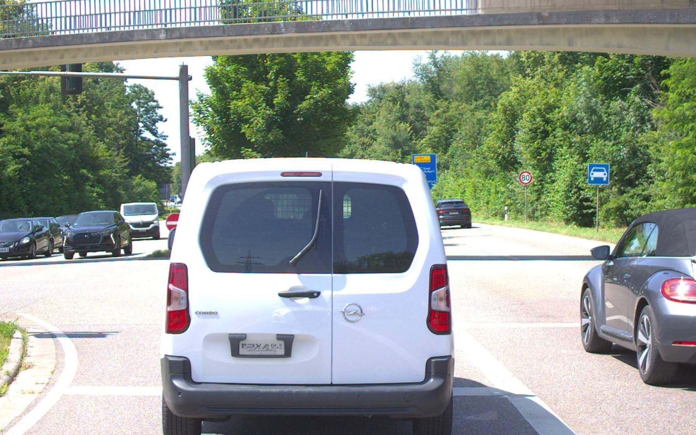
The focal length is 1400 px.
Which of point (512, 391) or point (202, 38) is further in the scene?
point (202, 38)

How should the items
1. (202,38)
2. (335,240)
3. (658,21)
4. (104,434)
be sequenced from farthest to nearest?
(202,38)
(658,21)
(104,434)
(335,240)

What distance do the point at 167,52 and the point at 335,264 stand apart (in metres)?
32.1

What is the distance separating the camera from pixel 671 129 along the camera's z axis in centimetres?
5350

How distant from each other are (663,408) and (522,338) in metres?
5.46

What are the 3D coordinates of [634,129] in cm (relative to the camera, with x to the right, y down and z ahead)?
(1170, -356, 5708)

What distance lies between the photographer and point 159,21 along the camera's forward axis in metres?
38.3

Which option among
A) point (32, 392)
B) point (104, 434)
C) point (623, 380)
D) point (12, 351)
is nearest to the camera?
point (104, 434)

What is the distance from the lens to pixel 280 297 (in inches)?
313

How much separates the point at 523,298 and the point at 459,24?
14741 millimetres

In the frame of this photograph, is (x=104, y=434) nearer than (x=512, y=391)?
Yes

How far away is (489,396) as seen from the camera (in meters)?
11.1

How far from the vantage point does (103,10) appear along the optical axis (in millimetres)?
38956

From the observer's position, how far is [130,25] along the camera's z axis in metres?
38.7

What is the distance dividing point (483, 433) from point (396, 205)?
2031 millimetres

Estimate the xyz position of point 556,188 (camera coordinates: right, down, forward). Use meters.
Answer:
(11.29, -1.57, 75.78)

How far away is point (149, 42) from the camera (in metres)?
39.4

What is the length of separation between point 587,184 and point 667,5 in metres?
27.0

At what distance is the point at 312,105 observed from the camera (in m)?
47.3

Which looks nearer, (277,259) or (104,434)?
(277,259)

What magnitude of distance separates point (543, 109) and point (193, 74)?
107 ft

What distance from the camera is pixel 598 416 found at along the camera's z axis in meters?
10.1

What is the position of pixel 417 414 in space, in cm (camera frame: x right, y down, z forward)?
(39, 111, 793)
